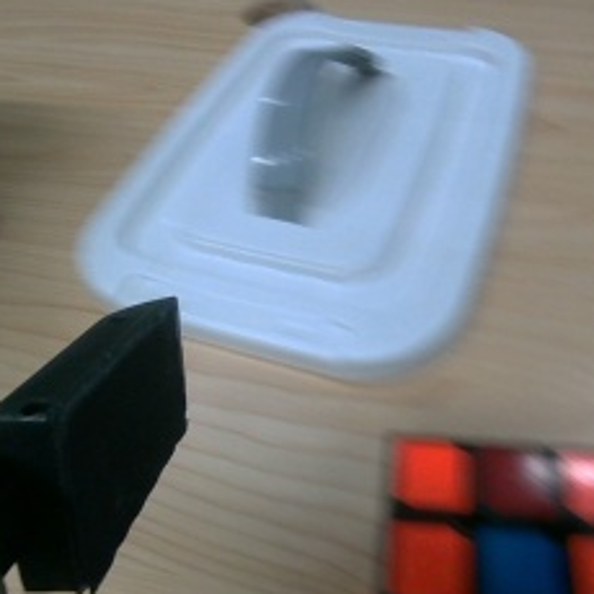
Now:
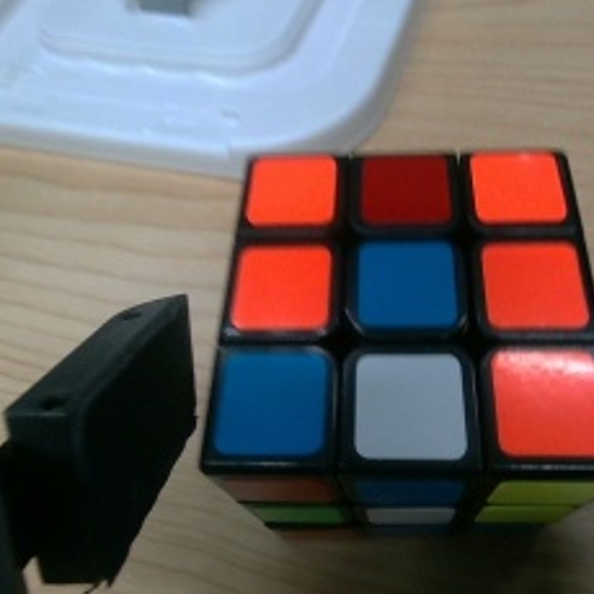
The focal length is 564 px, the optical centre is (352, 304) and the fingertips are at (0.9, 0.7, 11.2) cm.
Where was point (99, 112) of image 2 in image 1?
[228, 309]
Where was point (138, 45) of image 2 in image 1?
[258, 248]
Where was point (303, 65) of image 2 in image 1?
[396, 279]
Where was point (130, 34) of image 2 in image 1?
[252, 238]
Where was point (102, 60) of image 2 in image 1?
[227, 258]
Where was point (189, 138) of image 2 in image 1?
[304, 342]
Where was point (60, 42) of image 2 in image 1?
[195, 240]
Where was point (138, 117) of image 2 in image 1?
[262, 318]
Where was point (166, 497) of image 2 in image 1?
out of view
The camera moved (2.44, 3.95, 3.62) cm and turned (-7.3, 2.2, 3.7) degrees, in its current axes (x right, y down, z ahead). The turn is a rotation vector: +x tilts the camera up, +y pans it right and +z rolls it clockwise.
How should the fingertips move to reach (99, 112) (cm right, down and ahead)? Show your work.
Match in image 1: (228, 309)
Lens distortion: small
Without the rotation = (228, 309) rotated by (7.3, -2.2, -3.7) degrees = (202, 245)
Disparity in y = 245 - 112 = 133 px
Pixels from centre = 245 - 304 = -59 px
Depth = (focal length · move down - pixels from centre · move ahead) / disparity = (564 · 3.95 - (-59) · 3.62) / 133 = (2227.8 - (-213.58)) / 133 = 2441.38 / 133 = 18.4 cm
Right of the camera = (x - centre x) · depth / focal length = (99 - 352) · 18.4 / 564 = -8.3 cm
Down from the camera = (y - centre y) · depth / focal length = (112 - 304) · 18.4 / 564 = -6.3 cm
Offset = (right, down, depth) - fingertips = (-8.3, -6.3, 18.4) - (0.9, 0.7, 11.2) = (-9.2, -7.0, 7.2) cm
Between the fingers? no
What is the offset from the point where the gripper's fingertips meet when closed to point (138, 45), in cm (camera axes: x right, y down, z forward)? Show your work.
Match in image 1: (258, 248)
Lens distortion: small
Without the rotation = (258, 248) rotated by (7.3, -2.2, -3.7) degrees = (228, 181)
Disparity in y = 181 - 45 = 136 px
Pixels from centre = 181 - 304 = -123 px
Depth = (focal length · move down - pixels from centre · move ahead) / disparity = (564 · 3.95 - (-123) · 3.62) / 136 = (2227.8 - (-445.26)) / 136 = 2673.06 / 136 = 19.7 cm
Right of the camera = (x - centre x) · depth / focal length = (138 - 352) · 19.7 / 564 = -7.5 cm
Down from the camera = (y - centre y) · depth / focal length = (45 - 304) · 19.7 / 564 = -9.0 cm
Offset = (right, down, depth) - fingertips = (-7.5, -9.0, 19.7) - (0.9, 0.7, 11.2) = (-8.4, -9.7, 8.5) cm
Between the fingers? no
